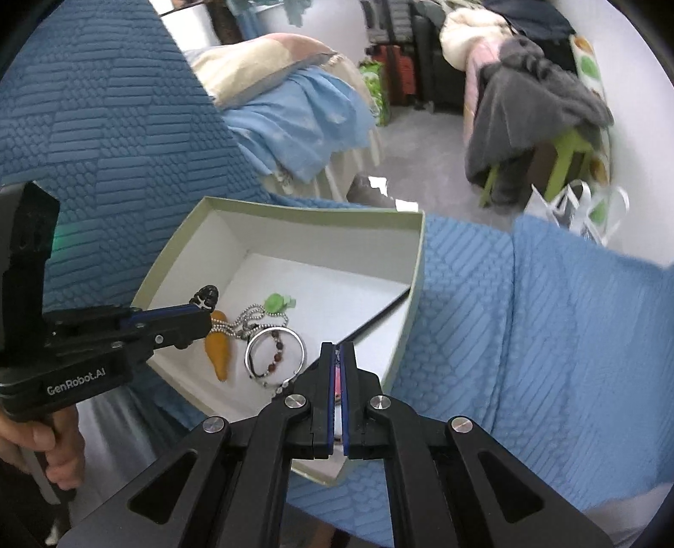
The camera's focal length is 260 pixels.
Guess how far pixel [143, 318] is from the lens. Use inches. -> 4.8 in
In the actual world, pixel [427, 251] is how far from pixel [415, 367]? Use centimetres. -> 13.1 cm
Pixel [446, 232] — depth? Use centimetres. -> 29.2 cm
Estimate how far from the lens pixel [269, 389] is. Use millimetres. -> 237 mm
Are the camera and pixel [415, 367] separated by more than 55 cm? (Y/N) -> N
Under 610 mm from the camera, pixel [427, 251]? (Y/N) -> Y
